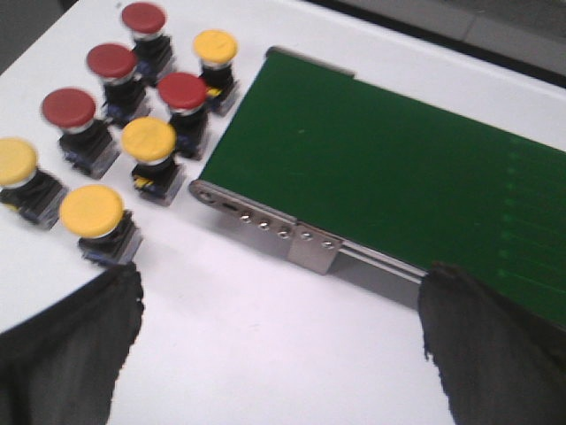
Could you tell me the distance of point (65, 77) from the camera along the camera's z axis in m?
0.426

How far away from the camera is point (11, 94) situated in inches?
16.12

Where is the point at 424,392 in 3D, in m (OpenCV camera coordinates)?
(0.102, 0.145, 0.317)

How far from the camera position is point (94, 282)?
0.096 m

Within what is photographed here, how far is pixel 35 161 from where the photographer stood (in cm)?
29.6

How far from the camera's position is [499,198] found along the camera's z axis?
12.75 inches

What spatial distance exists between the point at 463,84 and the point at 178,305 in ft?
1.221

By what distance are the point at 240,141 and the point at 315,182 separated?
0.212 ft

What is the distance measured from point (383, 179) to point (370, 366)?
138 mm

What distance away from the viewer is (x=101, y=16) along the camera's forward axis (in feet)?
1.558

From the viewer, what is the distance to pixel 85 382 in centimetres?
8.4

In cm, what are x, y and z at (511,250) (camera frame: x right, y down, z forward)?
(15.8, 4.0, 30.3)

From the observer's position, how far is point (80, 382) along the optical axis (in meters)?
0.083

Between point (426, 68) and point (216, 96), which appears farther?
point (426, 68)

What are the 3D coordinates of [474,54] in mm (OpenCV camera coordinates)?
(221, -160, 507)

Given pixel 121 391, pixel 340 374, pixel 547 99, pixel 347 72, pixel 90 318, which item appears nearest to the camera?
pixel 90 318

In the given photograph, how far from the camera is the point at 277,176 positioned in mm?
312

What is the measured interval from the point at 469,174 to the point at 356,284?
122mm

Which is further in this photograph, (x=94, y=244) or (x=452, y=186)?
(x=452, y=186)

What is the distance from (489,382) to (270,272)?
0.271 m

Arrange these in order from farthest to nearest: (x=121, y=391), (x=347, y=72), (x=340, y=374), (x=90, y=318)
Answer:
(x=347, y=72), (x=340, y=374), (x=121, y=391), (x=90, y=318)

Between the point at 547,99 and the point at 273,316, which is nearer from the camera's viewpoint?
the point at 273,316

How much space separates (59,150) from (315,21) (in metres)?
0.306
